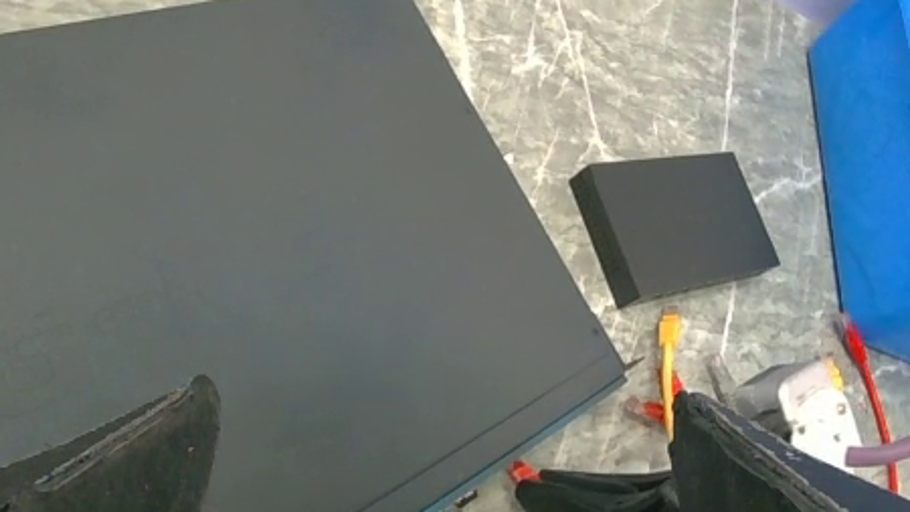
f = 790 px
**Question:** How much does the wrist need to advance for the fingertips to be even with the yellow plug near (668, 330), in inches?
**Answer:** 10.1 in

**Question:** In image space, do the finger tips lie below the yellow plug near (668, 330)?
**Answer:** Yes

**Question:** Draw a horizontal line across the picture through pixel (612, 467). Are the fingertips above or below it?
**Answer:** Above

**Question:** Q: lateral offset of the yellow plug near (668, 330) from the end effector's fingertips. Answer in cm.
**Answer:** Right 13.6 cm

